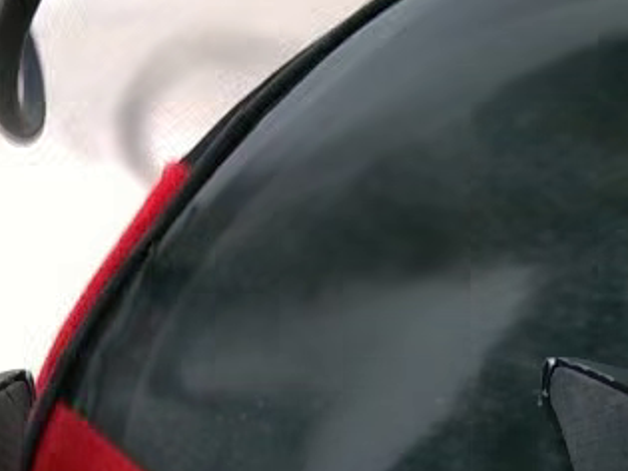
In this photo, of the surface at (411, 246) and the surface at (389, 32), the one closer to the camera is the surface at (411, 246).
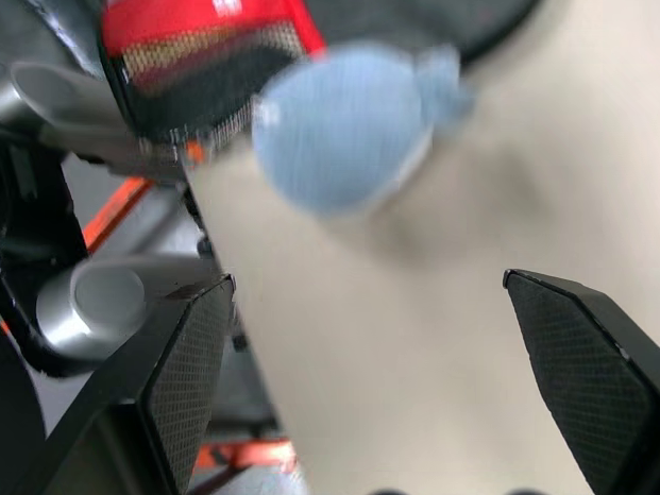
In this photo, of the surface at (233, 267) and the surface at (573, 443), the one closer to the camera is the surface at (573, 443).
